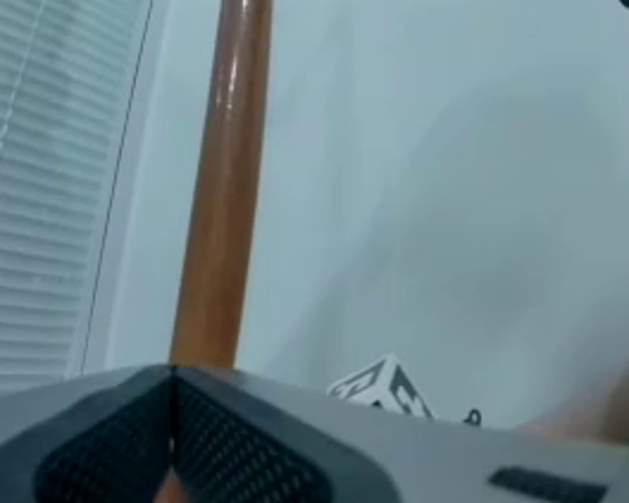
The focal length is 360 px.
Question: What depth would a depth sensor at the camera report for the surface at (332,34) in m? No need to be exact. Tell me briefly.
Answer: About 0.38 meters from the camera.

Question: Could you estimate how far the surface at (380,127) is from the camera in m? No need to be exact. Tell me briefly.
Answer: 0.37 meters from the camera.

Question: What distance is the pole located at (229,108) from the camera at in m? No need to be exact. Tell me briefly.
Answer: 0.15 meters.

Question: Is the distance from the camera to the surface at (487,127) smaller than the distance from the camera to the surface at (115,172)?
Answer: Yep.

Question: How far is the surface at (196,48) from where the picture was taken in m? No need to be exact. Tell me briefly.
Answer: 0.44 meters from the camera.

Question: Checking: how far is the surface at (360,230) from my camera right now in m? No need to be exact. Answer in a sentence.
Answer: I'd estimate 0.37 meters.

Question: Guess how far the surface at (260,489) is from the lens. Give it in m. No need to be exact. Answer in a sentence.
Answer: The depth is 0.08 meters.

